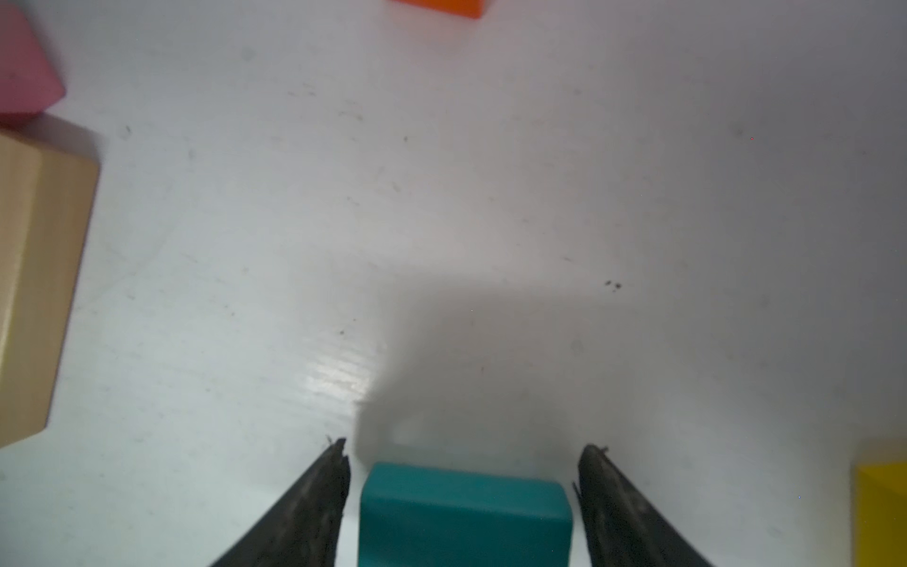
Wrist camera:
<question>How long is a straight line from the fingertips to the short teal block @ 466,516? Roughly is fine. Don't use digits.</question>
<answer>Fourteen millimetres</answer>
